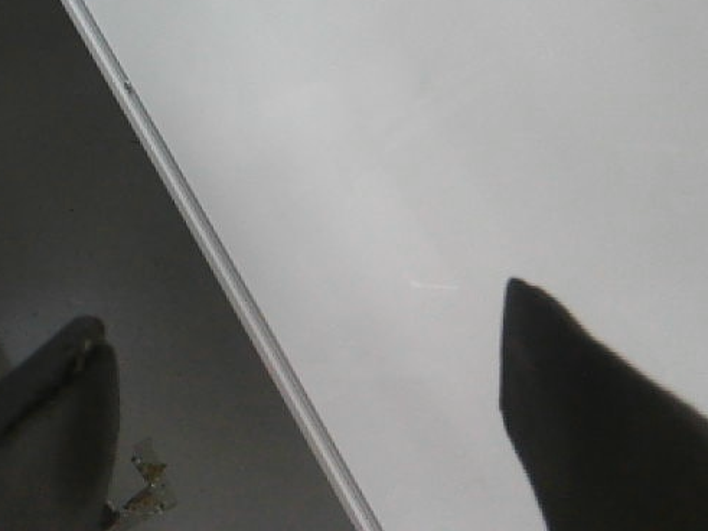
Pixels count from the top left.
the whiteboard at 385,124 approach depth from the gripper tips	23.5cm
the whiteboard at 385,124 side-to-side offset from the gripper axis	4.0cm to the right
